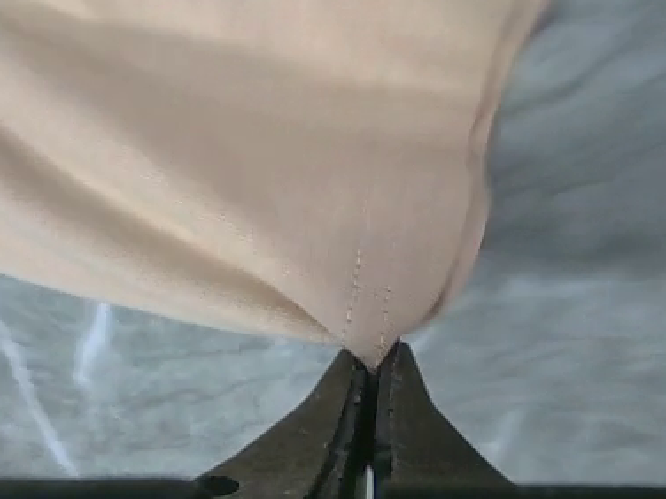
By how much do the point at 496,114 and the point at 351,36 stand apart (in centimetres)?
4.0

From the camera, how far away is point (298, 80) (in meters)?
0.170

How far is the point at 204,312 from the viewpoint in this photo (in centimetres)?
19.5

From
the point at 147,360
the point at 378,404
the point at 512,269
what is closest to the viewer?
the point at 378,404

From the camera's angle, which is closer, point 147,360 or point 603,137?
point 603,137

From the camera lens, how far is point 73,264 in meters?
0.192

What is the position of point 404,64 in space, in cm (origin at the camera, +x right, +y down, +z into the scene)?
(1.7, -4.4, 16.6)

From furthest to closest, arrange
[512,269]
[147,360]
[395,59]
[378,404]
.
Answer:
[147,360] > [512,269] > [395,59] > [378,404]

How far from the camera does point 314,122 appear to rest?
17.4 centimetres

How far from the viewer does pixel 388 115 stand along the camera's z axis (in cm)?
17.2

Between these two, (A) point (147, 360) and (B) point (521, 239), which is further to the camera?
(A) point (147, 360)

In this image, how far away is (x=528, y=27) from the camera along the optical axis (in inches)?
6.31

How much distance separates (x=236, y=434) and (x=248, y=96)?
0.349ft

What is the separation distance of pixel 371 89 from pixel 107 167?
6.8 cm

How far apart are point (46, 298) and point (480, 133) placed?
129mm

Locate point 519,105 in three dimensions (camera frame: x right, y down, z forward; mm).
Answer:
(46, -36, 169)

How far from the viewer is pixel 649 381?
0.655ft

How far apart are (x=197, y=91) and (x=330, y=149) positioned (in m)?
0.035

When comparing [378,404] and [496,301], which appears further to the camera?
[496,301]

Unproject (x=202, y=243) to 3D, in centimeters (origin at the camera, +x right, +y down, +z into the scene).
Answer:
(-3.3, -0.1, 18.5)

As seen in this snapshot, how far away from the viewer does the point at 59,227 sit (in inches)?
7.26

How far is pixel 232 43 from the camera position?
168mm

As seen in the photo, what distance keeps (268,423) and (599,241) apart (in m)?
0.113
